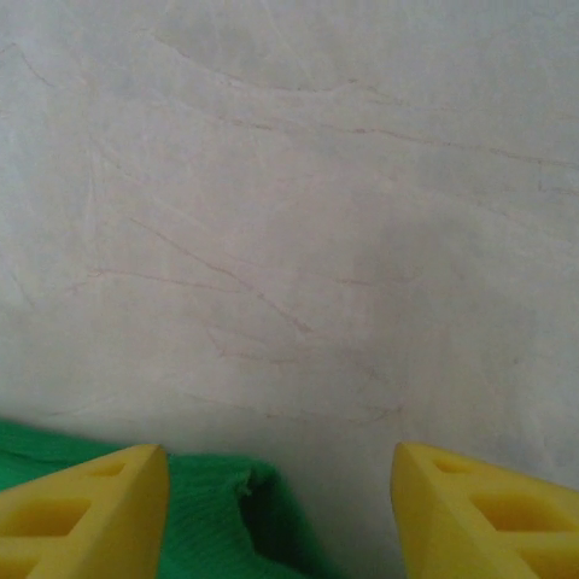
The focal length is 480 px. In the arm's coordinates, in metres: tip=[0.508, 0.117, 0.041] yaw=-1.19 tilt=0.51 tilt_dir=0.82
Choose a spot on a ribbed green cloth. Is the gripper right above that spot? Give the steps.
Ribbed green cloth: at (237, 524)
Spot straight below the gripper: (300, 434)
Gap right in the image ≈ -0.012 m
Gap up in the image ≈ -0.018 m
Image right, in the arm's axes = (cos(yaw), sin(yaw)) = (cos(-1.19), sin(-1.19)) = (0.372, -0.928)
Image up, in the arm's axes = (-sin(yaw), cos(yaw)) = (0.928, 0.372)
Move = gap right · image right + gap up · image up = -0.012 · (0.372, -0.928) + (-0.018) · (0.928, 0.372) = (-0.021, 0.004) m
New position = tip + move = (0.508, 0.117) + (-0.021, 0.004) = (0.487, 0.121) m
Length of the move = √((-0.021)² + 0.004²) = 0.021 m
Lined up (within 0.02 m)? 0.021 ≥ 0.02, so no
